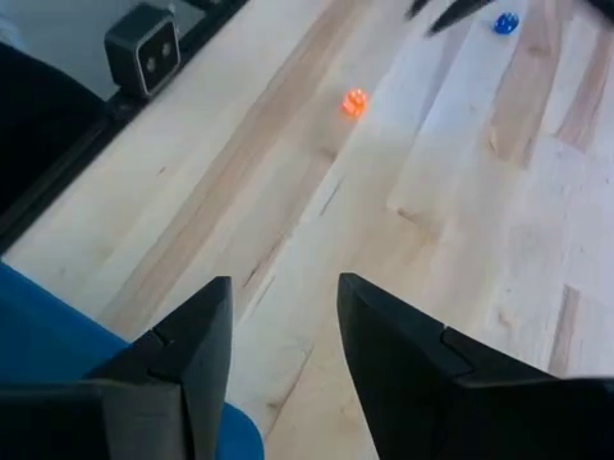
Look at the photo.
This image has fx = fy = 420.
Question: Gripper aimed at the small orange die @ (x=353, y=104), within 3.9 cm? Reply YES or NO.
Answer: NO

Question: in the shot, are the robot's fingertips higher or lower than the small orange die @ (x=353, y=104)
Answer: In the shot, the robot's fingertips appear lower than the small orange die @ (x=353, y=104).

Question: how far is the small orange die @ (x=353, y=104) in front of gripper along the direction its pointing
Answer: The small orange die @ (x=353, y=104): 24.3 cm.

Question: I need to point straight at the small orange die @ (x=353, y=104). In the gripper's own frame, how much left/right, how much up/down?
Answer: You'd move 6.8 cm right and 3.2 cm up.

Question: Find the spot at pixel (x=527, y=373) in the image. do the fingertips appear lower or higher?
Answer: The fingertips are higher in the image.

